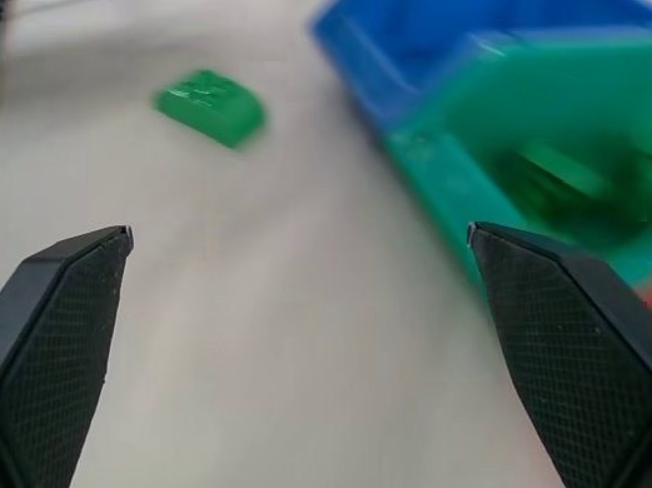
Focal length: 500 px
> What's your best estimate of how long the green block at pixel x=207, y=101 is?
I'd put the green block at pixel x=207, y=101 at 5.2 cm.
